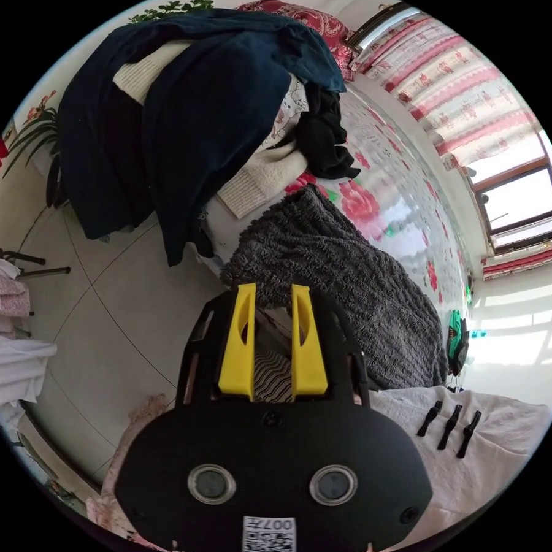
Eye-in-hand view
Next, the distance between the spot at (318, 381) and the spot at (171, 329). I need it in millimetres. 1076
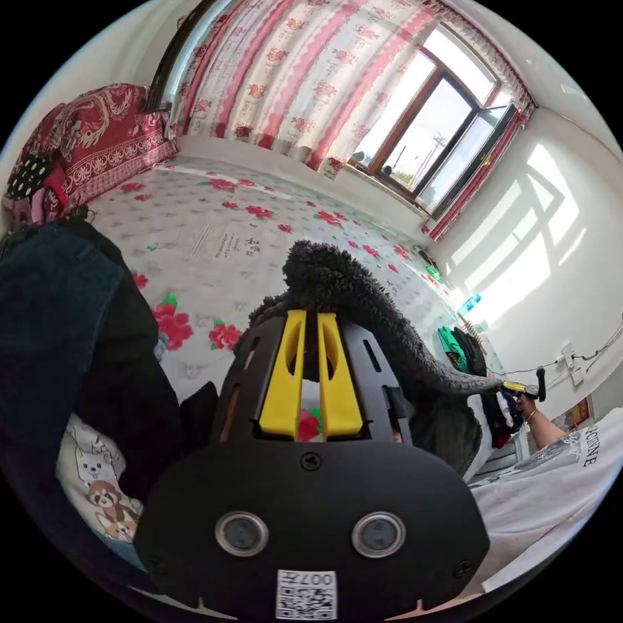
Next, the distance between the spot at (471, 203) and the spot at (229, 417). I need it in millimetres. 2588
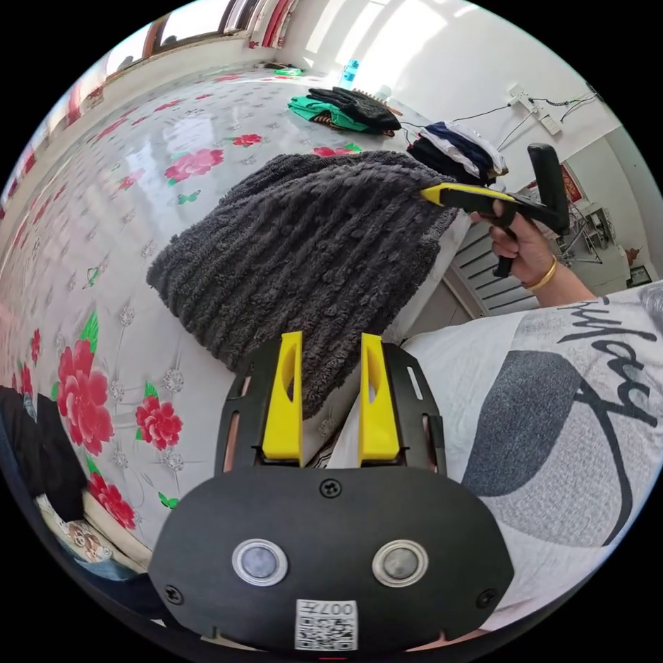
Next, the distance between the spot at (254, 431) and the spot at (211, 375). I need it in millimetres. 243
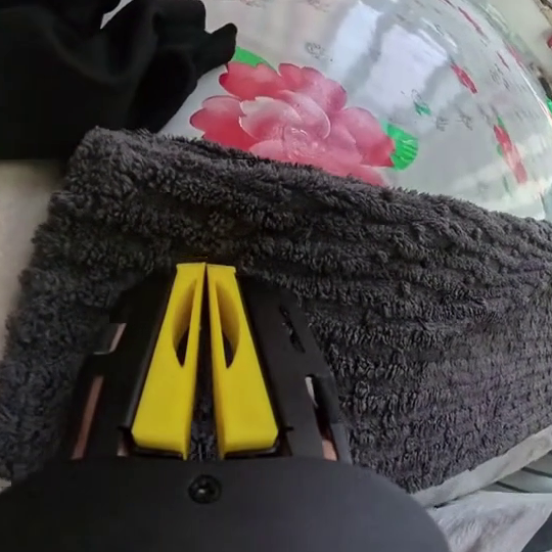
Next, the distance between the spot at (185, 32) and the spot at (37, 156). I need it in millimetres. 168
